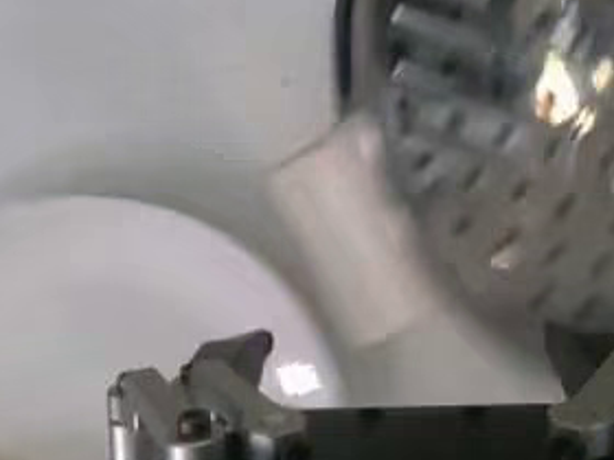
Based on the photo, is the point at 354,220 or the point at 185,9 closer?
the point at 354,220

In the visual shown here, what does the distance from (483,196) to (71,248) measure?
266 millimetres

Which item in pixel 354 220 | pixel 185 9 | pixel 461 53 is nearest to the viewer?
pixel 354 220

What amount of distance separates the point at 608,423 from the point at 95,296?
385 mm

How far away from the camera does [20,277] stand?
47.4 cm

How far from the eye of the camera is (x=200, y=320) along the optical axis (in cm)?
48.7

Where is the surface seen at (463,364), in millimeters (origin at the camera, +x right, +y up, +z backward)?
(111, -95, -507)

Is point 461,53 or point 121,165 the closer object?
point 461,53

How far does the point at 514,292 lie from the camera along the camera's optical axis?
13.71 inches

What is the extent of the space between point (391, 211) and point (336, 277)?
35 mm

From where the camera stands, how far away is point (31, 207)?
45.2 cm

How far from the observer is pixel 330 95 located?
473 mm

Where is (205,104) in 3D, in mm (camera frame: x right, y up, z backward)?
(-64, 81, -468)

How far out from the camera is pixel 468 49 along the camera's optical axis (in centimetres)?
32.4

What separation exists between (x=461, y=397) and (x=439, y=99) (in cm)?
26.1

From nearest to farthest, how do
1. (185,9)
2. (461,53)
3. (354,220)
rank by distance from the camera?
(354,220), (461,53), (185,9)

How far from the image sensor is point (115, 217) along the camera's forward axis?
1.507ft

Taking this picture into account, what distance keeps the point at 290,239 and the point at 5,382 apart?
0.201m

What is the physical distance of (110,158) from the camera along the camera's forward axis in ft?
1.546

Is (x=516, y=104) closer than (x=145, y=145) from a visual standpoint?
Yes

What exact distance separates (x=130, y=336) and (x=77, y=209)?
0.300 feet

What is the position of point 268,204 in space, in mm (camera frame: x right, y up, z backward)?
(-24, 17, -481)

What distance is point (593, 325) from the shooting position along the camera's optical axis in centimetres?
35.4
